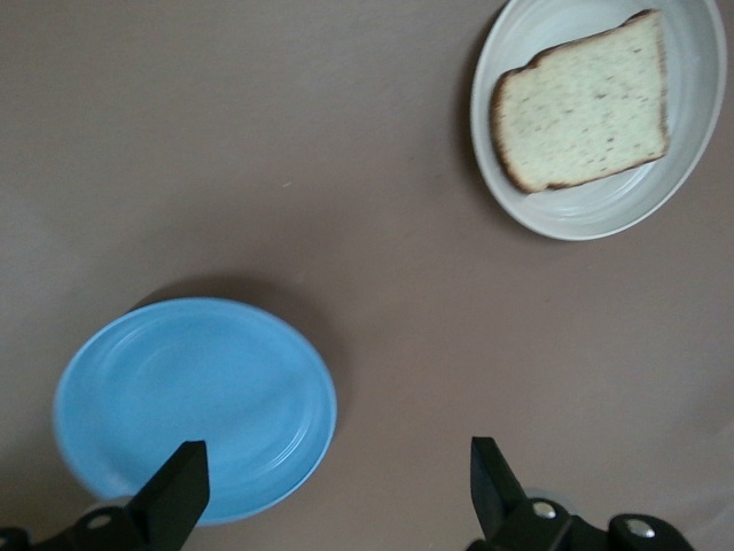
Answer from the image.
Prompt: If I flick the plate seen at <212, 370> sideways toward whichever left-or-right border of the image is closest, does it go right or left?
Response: left

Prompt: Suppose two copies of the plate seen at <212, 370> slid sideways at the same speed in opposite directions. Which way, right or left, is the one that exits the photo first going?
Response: left

